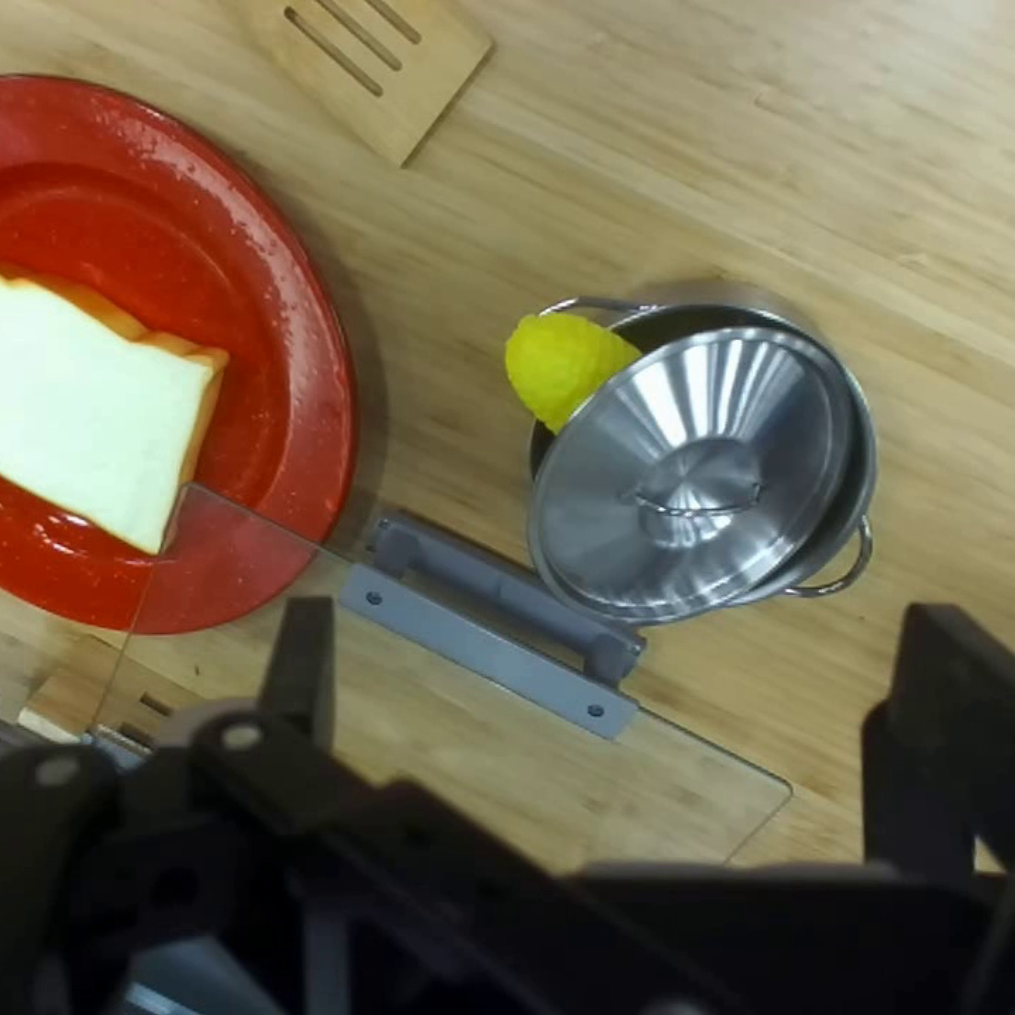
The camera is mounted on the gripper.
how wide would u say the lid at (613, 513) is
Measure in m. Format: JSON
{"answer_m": 0.122}
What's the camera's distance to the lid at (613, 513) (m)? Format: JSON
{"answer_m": 0.359}
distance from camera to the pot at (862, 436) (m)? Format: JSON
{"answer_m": 0.361}
